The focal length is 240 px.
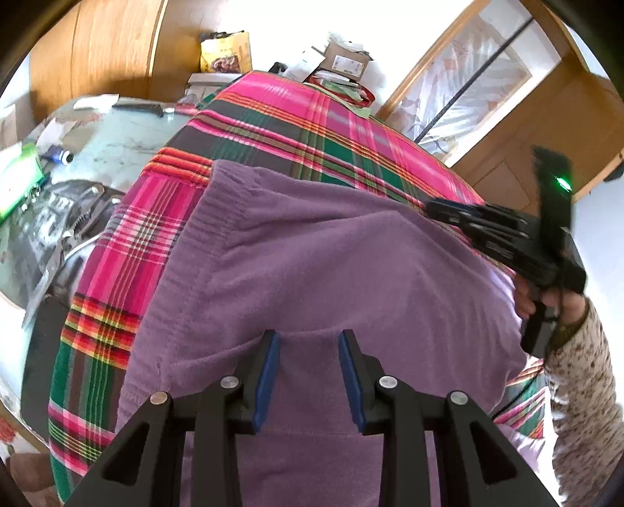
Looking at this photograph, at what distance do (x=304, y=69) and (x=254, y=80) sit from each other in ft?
2.530

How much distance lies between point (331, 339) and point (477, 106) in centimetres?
187.1

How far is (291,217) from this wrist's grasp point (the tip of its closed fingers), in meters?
0.076

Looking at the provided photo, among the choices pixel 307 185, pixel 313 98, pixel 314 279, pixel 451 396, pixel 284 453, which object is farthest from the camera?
pixel 313 98

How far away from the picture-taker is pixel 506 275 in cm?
31.6

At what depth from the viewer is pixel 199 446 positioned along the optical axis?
0.047 metres

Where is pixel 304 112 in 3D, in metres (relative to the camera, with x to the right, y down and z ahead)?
(-0.007, -0.213, 0.264)

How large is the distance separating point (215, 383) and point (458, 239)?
292 millimetres

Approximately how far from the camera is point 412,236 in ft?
0.666

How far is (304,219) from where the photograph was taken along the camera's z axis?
158 millimetres

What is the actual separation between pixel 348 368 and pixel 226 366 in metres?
0.058

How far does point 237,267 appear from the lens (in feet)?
0.423

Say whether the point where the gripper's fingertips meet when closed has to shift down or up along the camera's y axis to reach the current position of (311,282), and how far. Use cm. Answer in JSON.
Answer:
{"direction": "up", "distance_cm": 2.9}

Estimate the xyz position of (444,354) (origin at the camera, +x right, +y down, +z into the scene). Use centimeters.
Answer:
(11.4, 6.8, 17.0)

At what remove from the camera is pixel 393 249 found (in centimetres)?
18.2

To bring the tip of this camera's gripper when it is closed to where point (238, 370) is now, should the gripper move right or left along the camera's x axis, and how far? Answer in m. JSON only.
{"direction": "left", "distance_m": 0.028}

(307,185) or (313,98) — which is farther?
(313,98)

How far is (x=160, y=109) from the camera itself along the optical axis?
0.317 meters

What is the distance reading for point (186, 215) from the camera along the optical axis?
0.452 feet

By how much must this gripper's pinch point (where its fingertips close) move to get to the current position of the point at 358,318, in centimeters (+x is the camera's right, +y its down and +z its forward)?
(3.1, -0.6, 1.8)

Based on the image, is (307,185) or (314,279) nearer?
(314,279)

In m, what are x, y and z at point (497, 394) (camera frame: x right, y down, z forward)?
(0.212, 0.137, 0.182)

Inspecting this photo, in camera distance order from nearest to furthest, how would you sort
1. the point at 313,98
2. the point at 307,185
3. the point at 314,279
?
1. the point at 314,279
2. the point at 307,185
3. the point at 313,98

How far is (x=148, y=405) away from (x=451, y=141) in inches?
77.74

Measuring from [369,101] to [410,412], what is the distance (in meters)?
1.109

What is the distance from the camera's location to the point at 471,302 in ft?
0.726

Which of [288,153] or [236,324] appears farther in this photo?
[288,153]
